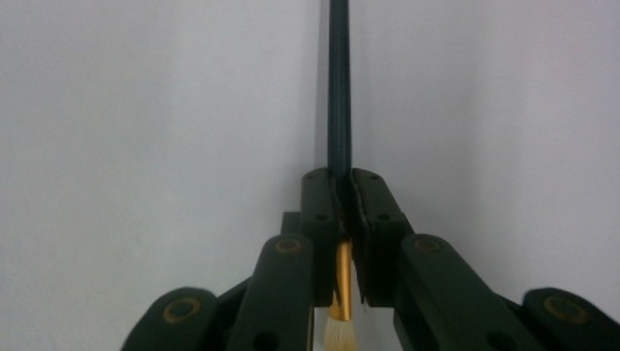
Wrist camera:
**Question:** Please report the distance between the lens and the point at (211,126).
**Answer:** 4.3 inches.

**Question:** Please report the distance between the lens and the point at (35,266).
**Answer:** 4.1 inches.

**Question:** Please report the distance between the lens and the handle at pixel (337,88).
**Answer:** 3.9 inches.

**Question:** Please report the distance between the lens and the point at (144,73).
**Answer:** 4.2 inches.

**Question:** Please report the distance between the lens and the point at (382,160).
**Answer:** 4.5 inches.

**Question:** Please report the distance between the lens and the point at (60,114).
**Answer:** 4.1 inches.

